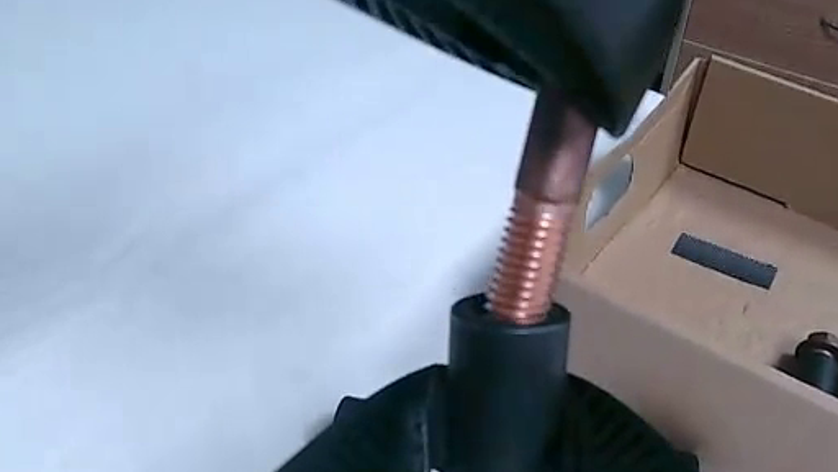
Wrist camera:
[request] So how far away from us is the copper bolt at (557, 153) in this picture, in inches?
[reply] Maybe 4 in.
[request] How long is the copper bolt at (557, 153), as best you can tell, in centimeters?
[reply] Maybe 3 cm.
